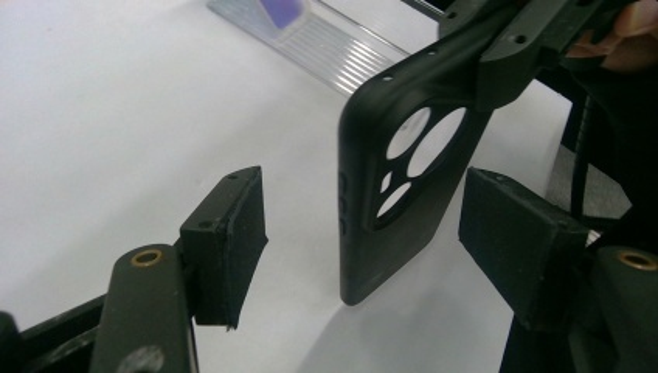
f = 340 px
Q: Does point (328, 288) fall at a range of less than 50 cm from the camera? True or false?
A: true
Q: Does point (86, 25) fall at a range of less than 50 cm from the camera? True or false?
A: true
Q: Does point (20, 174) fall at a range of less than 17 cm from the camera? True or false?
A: false
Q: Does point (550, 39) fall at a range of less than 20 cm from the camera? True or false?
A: true
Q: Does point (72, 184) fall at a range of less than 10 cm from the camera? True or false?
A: false
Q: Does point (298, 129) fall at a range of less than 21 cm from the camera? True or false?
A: false
